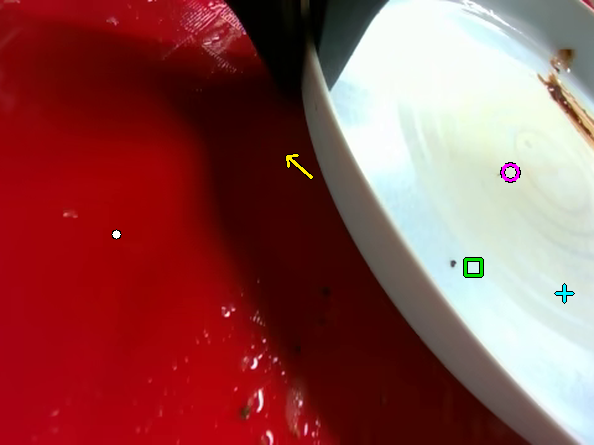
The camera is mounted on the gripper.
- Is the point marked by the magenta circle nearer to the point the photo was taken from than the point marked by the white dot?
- Nope.
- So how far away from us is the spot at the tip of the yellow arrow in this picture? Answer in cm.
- 8.6 cm.
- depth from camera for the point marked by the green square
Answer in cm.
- 9.4 cm.
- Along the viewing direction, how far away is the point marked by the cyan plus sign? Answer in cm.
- 10.7 cm.
